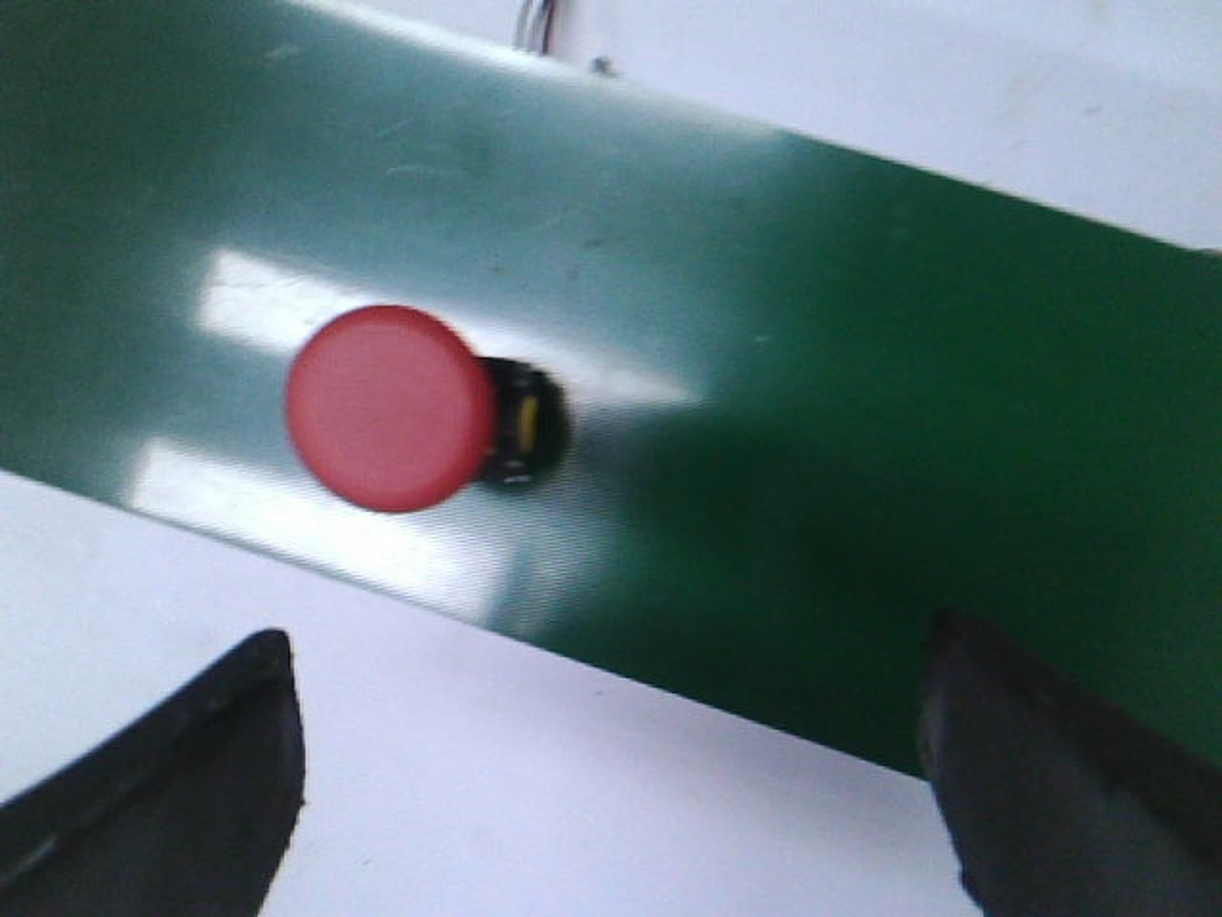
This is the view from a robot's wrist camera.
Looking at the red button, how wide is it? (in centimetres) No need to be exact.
3 centimeters
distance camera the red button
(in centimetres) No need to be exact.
15 centimeters
